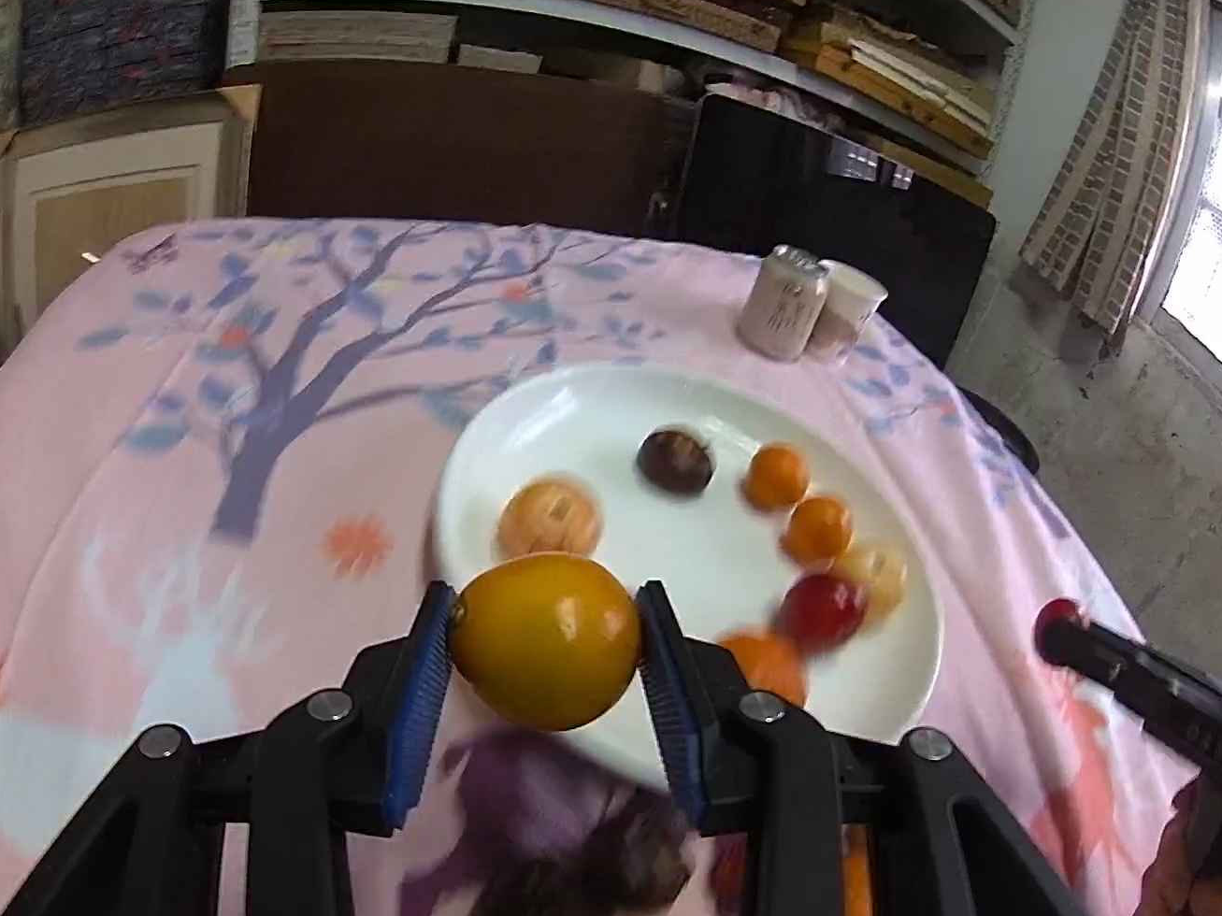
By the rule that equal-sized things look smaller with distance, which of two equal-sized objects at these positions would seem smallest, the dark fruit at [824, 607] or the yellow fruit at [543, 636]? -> the dark fruit
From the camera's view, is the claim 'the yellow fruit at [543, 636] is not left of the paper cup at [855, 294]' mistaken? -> yes
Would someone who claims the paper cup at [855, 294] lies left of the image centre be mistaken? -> yes
